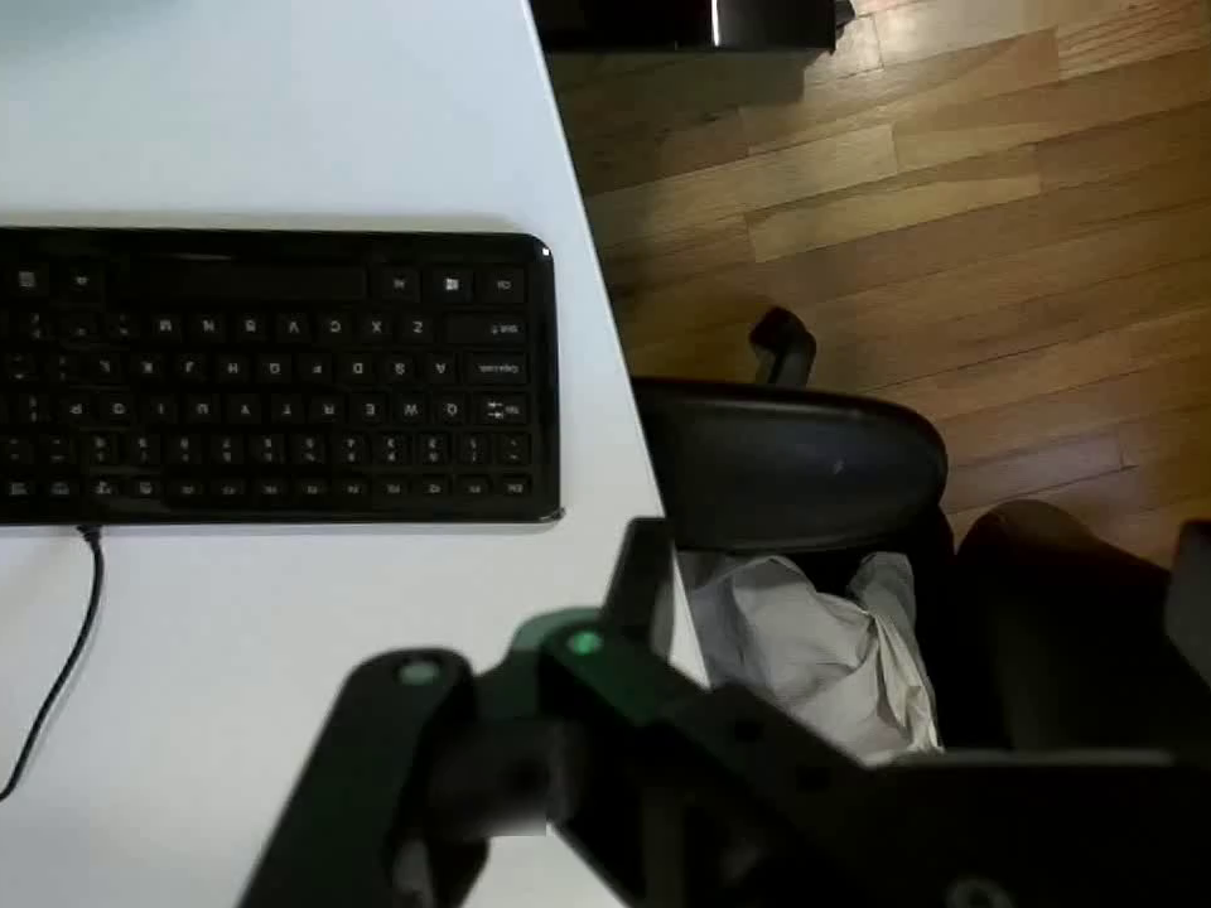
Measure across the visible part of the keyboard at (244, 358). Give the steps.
Physical span ≈ 13.5 cm
Edges: (244, 231), (244, 521)
Apparent span = 521 - 231 = 290 px
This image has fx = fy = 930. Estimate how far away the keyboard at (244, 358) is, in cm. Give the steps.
Depth = focal length × physical span / apparent span = 930 × 13.5 / 290 = 43.3 cm
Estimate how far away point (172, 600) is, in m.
0.466
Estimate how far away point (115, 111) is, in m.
0.422
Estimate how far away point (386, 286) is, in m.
0.427
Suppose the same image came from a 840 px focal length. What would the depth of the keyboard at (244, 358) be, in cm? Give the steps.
Depth = focal length × physical span / apparent span = 840 × 13.5 / 290 = 39.1 cm
